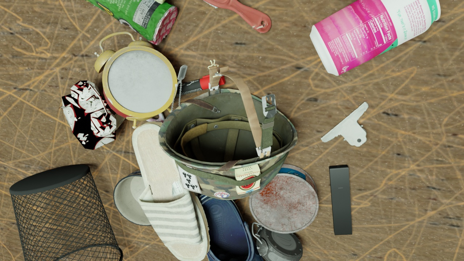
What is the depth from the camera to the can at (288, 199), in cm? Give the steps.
Opposite edges: (248, 199), (318, 199)
Actual span across the line of sight ≈ 13.5 cm
Apparent span = 318 − 248 = 70 px
Focal length ≈ 330 px
Distance = focal length × actual span / apparent span = 330 × 13.5 / 70 = 63.6 cm
